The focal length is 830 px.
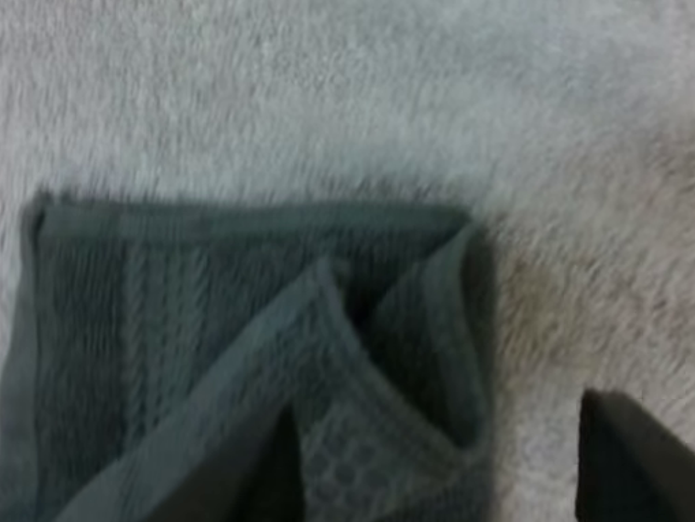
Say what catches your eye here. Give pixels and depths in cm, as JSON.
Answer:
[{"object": "roughly folded dark grey-green towel", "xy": [245, 355], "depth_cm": 15.9}]

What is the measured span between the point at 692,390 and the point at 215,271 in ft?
0.384

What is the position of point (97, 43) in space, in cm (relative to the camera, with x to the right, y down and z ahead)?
(-7.5, -6.5, 25.5)

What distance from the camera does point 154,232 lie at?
9.28 inches

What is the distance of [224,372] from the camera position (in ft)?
0.530

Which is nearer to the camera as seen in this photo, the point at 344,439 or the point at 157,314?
the point at 344,439

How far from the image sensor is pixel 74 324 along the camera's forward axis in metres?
0.244

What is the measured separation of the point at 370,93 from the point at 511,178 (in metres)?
0.045

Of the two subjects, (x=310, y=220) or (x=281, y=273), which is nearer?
(x=281, y=273)

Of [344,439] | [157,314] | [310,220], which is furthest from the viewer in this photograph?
[310,220]

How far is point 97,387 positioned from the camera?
20.6 cm

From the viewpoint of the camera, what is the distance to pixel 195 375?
17.0cm

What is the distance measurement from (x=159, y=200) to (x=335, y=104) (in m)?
0.061

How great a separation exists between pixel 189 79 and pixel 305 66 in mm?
36

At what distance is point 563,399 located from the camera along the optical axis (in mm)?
209

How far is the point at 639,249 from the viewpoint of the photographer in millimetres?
202

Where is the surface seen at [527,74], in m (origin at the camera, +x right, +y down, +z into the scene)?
(0.046, -0.048, 0.211)

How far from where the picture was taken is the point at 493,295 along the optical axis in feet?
0.705
